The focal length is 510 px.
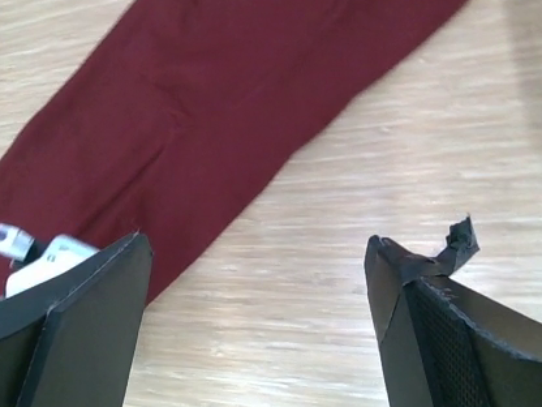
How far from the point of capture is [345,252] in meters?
0.405

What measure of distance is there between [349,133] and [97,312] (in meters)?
0.325

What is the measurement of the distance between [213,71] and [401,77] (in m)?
0.161

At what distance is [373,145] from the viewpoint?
397 millimetres

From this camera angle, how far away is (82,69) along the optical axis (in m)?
0.505

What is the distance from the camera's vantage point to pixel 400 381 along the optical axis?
118 mm

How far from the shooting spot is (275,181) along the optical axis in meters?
0.428

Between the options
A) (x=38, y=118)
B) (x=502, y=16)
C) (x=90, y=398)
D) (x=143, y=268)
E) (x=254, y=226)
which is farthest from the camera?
(x=38, y=118)

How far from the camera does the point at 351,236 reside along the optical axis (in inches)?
15.87

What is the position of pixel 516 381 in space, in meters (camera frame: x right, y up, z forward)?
(0.031, -0.022, 0.065)

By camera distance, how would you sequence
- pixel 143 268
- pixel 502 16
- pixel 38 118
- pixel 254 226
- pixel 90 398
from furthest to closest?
1. pixel 38 118
2. pixel 254 226
3. pixel 502 16
4. pixel 143 268
5. pixel 90 398

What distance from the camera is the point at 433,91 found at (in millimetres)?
380

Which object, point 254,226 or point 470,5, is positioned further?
point 254,226

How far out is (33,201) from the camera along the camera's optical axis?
532 millimetres

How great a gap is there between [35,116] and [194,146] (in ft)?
0.656

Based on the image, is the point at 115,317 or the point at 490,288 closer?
the point at 115,317

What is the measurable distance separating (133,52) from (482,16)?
12.14 inches

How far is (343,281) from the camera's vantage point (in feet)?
1.330

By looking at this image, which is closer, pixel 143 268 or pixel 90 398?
pixel 90 398

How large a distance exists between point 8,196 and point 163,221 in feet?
0.682

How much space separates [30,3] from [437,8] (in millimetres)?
427

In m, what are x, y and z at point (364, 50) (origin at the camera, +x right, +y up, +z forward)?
(0.073, 0.120, 0.397)

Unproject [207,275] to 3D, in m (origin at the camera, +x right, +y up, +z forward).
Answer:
(-0.056, -0.063, 0.451)
